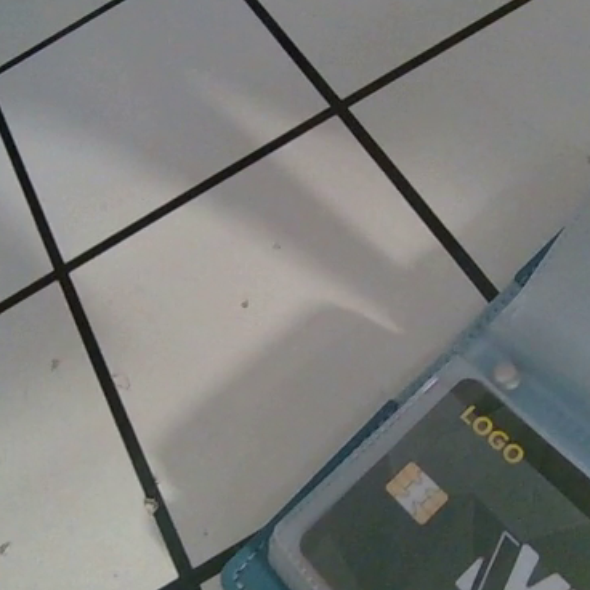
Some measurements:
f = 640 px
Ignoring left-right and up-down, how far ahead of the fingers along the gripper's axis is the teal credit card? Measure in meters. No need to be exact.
0.03
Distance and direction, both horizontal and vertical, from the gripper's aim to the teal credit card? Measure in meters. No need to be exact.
0.04 to the right and 0.03 down
